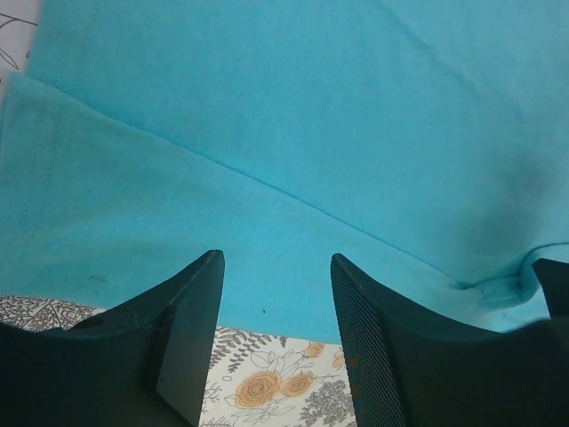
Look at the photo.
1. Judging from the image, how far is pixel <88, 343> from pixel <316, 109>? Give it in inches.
Roughly 7.3 inches in a straight line.
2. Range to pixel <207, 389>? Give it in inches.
Its depth is about 10.3 inches.
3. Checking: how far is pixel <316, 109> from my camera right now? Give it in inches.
The camera is 8.1 inches from pixel <316, 109>.
